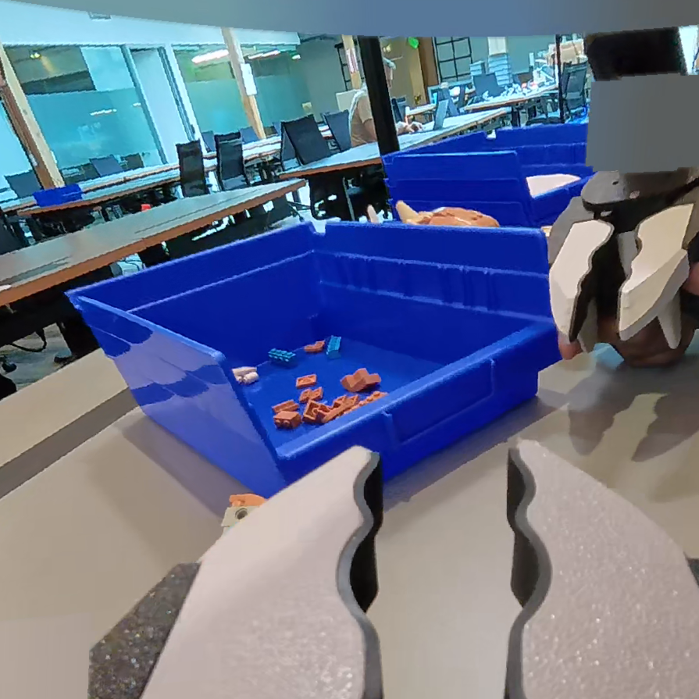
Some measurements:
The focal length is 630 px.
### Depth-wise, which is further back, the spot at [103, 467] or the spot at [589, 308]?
spot at [103, 467]

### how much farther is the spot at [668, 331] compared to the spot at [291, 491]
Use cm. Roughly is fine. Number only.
22

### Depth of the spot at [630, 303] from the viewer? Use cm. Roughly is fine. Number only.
30

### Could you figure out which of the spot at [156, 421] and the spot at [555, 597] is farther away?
spot at [156, 421]

